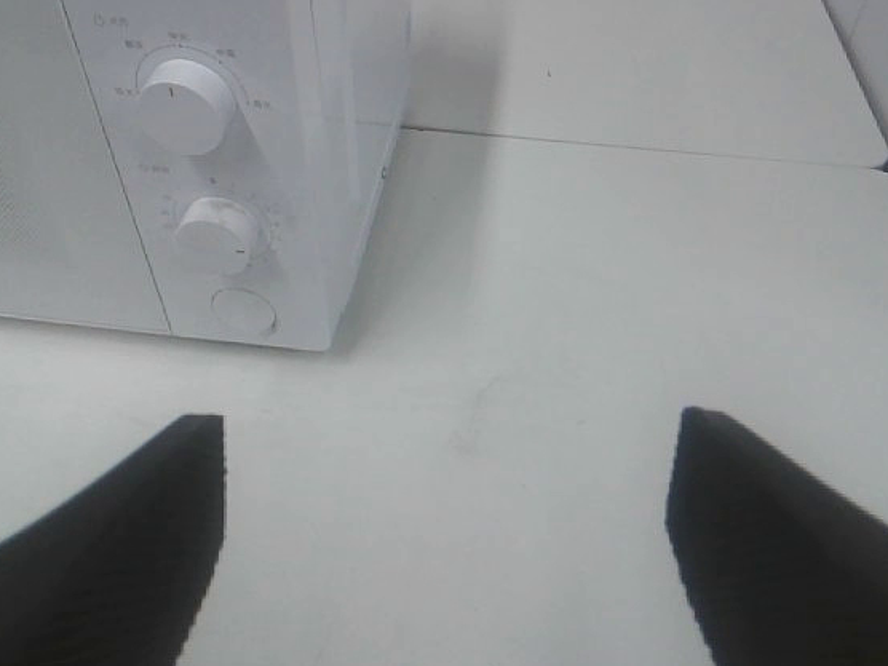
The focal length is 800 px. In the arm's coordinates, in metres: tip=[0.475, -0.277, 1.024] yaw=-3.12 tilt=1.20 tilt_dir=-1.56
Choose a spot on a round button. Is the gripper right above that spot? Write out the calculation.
Round button: pixel (243, 310)
Where the gripper would land: below the picture
Gap right in the picture ≈ -0.100 m
Gap up in the picture ≈ 0.234 m
Picture right, in the arm's axes = (cos(yaw), sin(yaw)) = (cos(-3.12), sin(-3.12)) = (-1.000, -0.022)
Picture up, in the arm's axes = (-sin(yaw), cos(yaw)) = (0.022, -1.000)
Move = gap right × picture right + gap up × picture up = -0.100 × (-1.000, -0.022) + 0.234 × (0.022, -1.000) = (0.105, -0.232) m
Target = tip + move = (0.475, -0.277) + (0.105, -0.232) = (0.580, -0.509) m
Distance to move = √(0.105² + (-0.232)²) = 0.255 m
Lined up (within 0.02 m)? 0.255 ≥ 0.02, so no
